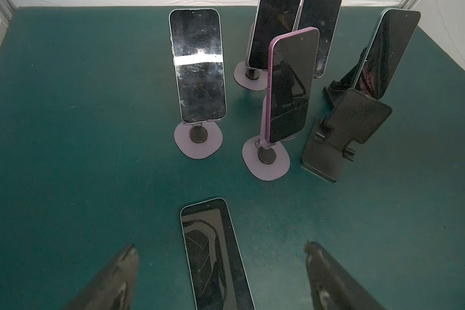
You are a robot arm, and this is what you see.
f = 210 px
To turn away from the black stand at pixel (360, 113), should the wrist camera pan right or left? left
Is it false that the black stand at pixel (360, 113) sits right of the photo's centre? no
